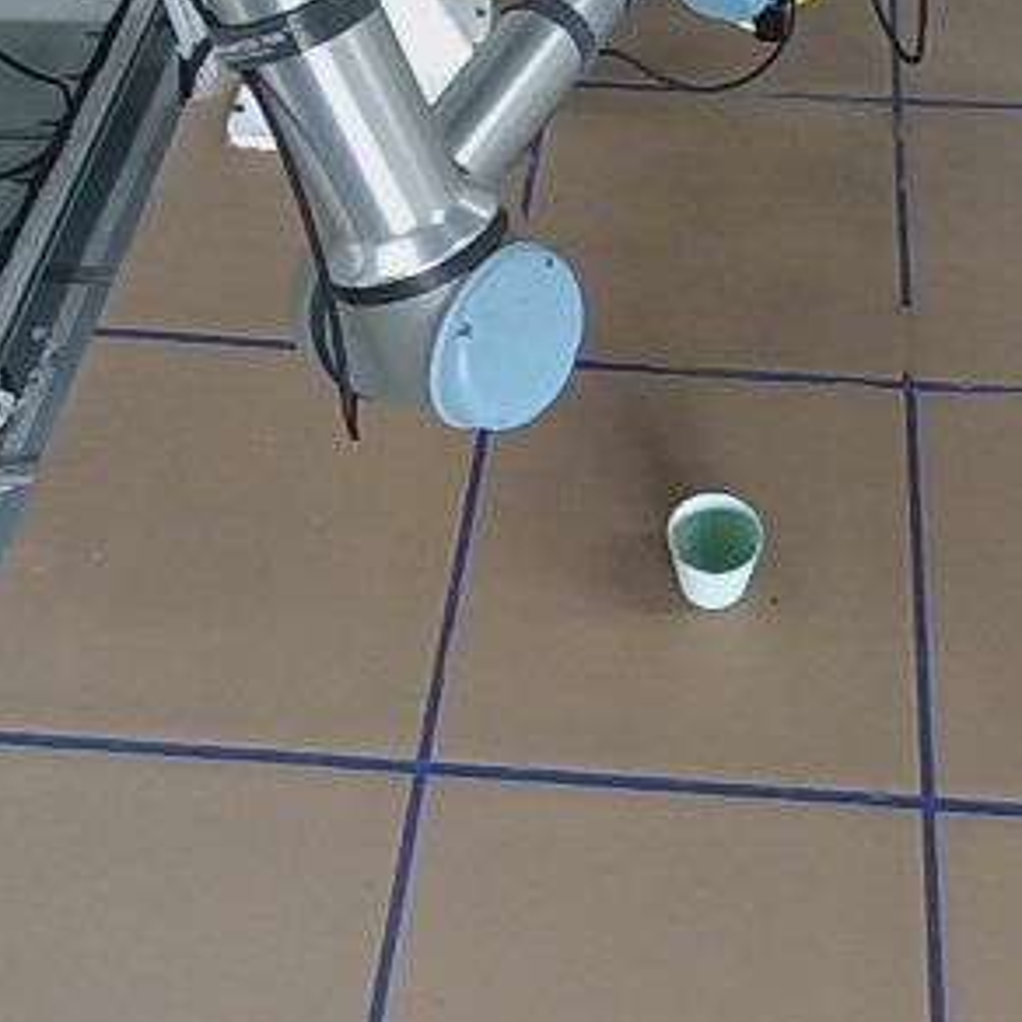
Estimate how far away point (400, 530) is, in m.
1.147
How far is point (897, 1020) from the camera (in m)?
0.918
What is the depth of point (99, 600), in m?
1.107
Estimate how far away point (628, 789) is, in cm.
101.2
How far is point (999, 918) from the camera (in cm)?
95.7
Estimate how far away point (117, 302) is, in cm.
129.0
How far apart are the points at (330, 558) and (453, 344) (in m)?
0.445
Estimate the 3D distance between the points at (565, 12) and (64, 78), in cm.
192.0
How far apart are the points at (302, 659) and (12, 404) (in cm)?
141.7
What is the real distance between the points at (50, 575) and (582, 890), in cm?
53.8
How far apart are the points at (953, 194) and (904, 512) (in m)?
0.407
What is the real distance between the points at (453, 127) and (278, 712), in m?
0.491
